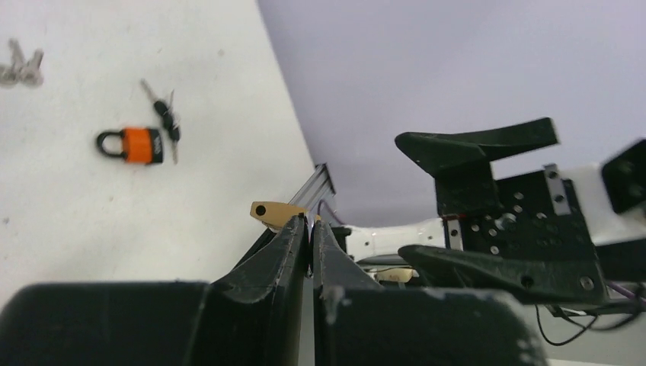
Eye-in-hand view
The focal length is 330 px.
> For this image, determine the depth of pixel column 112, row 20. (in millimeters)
Roughly 400 millimeters.
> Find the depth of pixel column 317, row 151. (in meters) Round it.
Its depth is about 0.87 meters.
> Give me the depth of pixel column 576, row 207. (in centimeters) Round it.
About 23 centimeters.
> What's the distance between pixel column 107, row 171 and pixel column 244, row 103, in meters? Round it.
Roughly 0.29 meters in a straight line.
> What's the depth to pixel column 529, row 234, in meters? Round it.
Somewhere near 0.24 meters.
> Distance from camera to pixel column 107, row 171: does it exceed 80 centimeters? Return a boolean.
false
